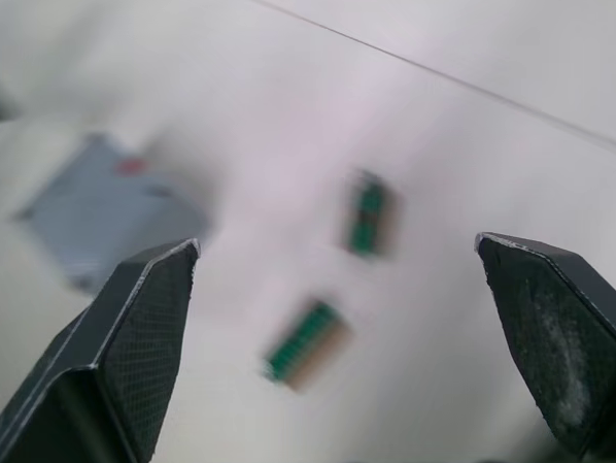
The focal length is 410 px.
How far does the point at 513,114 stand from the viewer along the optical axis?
0.227 meters

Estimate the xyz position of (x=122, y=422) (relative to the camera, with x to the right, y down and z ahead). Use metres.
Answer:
(-0.028, 0.029, 0.062)

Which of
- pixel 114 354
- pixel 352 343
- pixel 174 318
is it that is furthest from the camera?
pixel 352 343

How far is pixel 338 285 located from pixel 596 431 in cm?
15.1

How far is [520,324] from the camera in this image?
0.083 metres

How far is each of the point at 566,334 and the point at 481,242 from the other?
36mm

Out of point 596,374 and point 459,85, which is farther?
point 459,85

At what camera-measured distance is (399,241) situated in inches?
8.25

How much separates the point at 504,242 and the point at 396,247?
11.9 centimetres

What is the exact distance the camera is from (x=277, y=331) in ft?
0.679

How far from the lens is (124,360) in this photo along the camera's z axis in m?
0.063

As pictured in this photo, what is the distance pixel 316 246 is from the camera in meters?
0.225

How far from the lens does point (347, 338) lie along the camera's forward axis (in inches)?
7.76

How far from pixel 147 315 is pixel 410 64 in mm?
249

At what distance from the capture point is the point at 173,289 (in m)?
0.084

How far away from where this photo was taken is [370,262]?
0.690 ft

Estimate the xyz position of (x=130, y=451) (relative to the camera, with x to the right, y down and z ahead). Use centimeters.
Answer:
(-2.9, 3.5, 6.5)

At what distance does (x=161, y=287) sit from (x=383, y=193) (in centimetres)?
16.7

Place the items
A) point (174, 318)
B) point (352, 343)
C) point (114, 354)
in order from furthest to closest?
point (352, 343)
point (174, 318)
point (114, 354)

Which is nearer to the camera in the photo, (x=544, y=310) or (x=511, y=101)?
(x=544, y=310)

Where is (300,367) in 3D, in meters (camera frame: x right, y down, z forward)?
(-0.004, 0.066, 0.197)

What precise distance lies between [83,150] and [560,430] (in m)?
0.250

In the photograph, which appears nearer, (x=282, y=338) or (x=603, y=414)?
(x=603, y=414)
